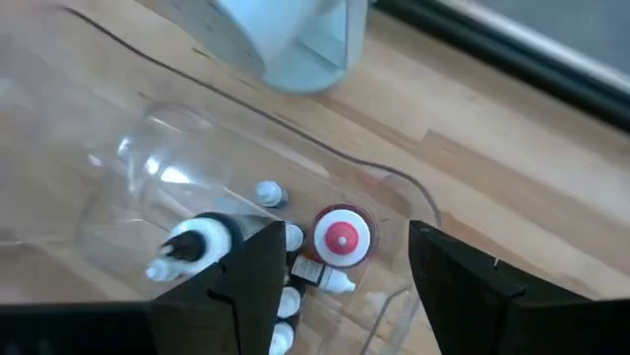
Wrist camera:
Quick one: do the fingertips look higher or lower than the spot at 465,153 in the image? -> Lower
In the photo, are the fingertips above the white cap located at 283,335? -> Yes
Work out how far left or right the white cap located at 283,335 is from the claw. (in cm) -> Left by 3.6 centimeters
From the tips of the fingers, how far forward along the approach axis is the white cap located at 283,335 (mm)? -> 63 millimeters
